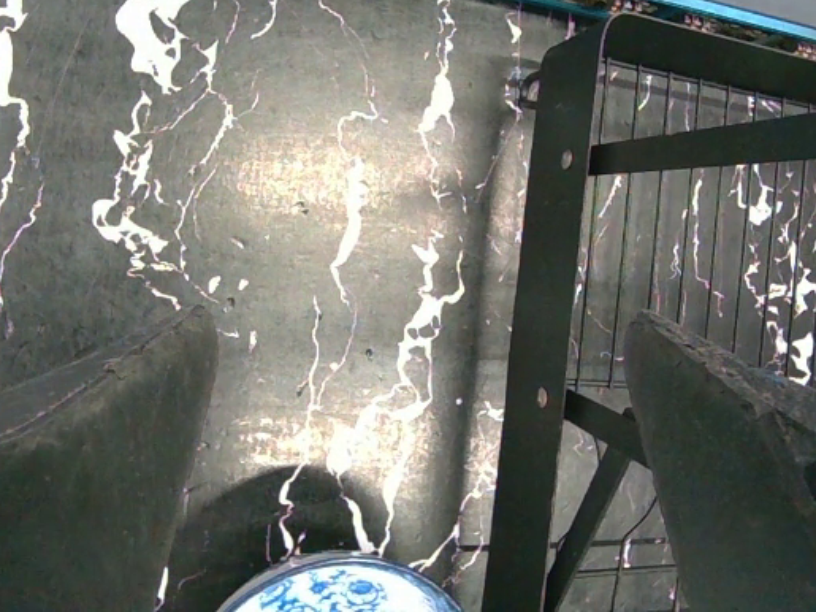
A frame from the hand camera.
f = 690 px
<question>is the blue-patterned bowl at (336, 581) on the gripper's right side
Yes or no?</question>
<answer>No.</answer>
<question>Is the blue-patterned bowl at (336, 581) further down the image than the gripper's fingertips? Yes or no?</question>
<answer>Yes.</answer>
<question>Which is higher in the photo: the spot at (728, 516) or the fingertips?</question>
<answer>The fingertips.</answer>
